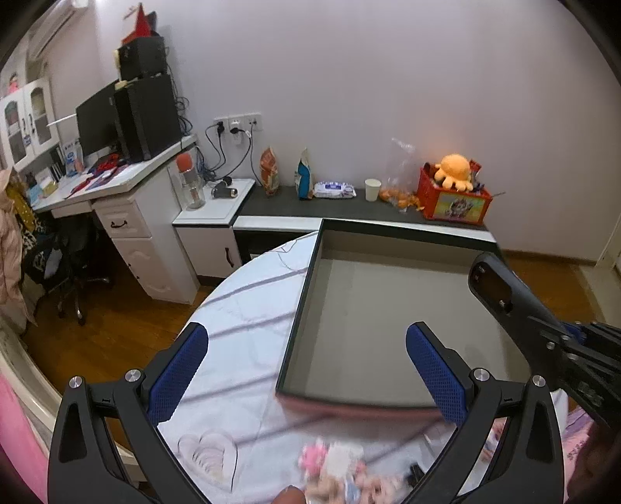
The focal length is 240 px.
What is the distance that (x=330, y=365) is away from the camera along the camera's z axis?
0.235 metres

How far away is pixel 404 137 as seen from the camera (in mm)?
931

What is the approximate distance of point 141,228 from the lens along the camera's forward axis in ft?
2.610

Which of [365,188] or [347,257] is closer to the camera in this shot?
[347,257]

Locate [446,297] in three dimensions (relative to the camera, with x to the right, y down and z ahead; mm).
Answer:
(196, 59, 286)

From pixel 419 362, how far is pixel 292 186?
1.157 metres

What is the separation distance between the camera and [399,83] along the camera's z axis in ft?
2.511

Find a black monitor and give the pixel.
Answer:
[95, 128]

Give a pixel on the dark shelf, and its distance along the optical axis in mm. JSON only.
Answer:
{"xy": [330, 204], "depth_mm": 1045}

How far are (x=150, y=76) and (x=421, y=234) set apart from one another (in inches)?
44.92

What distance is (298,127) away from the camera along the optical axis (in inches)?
38.83

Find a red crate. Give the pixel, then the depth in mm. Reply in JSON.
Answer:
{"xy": [454, 202], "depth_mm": 874}

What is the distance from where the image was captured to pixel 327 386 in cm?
21.7

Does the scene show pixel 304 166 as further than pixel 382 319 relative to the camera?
Yes

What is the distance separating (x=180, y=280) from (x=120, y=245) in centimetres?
35.1

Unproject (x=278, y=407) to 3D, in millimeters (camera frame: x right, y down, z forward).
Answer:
(-27, 152, 203)

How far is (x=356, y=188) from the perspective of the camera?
3.772 feet

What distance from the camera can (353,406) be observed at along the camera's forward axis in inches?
6.26

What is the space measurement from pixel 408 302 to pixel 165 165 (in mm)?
1050

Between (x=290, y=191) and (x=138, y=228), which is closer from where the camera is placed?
(x=138, y=228)
